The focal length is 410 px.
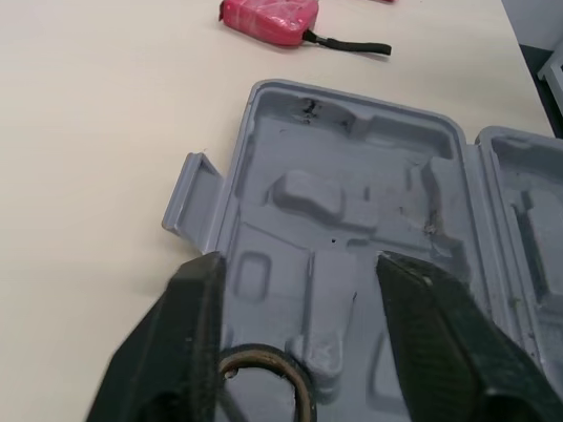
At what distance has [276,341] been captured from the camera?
0.16 m

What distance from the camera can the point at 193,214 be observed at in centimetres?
16.2

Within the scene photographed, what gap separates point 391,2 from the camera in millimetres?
363

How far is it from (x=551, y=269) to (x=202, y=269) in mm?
176

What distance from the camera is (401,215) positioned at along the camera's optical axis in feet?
0.68

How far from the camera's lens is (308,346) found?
0.494 feet

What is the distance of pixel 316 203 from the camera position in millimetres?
190

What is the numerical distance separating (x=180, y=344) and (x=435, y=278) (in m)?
0.05

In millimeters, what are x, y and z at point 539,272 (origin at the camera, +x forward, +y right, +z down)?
(191, 118, 28)

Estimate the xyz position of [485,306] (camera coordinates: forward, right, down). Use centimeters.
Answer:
(17.1, 8.4, 3.9)

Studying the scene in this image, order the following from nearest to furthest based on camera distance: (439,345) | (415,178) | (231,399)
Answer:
(439,345) → (231,399) → (415,178)

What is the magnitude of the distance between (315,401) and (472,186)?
132 mm

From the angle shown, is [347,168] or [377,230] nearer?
[377,230]

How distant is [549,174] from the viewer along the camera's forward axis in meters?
0.25

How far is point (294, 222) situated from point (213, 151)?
0.06 m

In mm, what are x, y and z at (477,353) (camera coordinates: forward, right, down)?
(62, 29, 21)

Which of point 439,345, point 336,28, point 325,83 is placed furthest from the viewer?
point 336,28

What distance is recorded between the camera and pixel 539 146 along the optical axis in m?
0.24

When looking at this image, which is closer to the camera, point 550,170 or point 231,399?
point 231,399

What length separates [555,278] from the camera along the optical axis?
0.19m

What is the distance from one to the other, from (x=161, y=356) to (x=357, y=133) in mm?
199

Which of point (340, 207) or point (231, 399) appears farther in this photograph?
point (340, 207)
